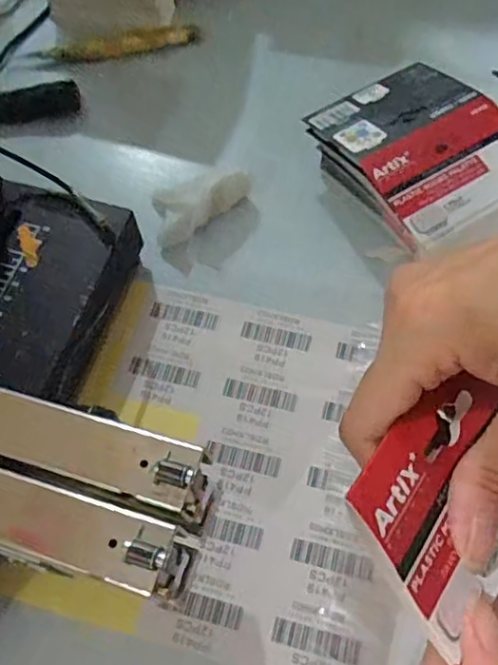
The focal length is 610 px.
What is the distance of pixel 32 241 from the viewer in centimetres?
36.0

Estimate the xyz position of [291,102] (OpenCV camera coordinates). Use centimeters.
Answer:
(3.3, -18.1, 48.3)

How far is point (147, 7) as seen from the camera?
0.490 meters

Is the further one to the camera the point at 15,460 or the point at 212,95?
the point at 212,95

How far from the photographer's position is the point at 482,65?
47.3 centimetres

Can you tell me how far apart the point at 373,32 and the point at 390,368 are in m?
0.437

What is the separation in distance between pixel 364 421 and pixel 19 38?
0.476 metres

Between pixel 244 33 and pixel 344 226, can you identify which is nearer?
pixel 344 226

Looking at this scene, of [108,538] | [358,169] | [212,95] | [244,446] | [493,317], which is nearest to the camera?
[493,317]

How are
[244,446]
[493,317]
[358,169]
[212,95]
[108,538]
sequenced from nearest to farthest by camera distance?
[493,317] → [108,538] → [244,446] → [358,169] → [212,95]

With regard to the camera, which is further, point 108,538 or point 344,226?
point 344,226

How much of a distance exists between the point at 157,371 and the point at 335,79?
27.1cm

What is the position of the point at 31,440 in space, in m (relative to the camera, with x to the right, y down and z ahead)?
(-0.085, 0.042, 0.239)

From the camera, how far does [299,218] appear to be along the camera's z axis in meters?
0.422

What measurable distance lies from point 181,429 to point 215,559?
0.075m

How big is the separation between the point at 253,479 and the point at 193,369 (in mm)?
77

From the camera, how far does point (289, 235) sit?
41.7cm

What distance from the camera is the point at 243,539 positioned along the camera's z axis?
323mm

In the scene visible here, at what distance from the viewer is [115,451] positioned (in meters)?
0.232

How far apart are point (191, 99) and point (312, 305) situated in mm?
214

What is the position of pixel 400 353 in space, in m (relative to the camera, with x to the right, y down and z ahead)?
(0.044, 0.006, 0.175)

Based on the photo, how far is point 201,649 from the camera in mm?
300

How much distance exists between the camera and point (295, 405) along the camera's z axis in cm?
35.9
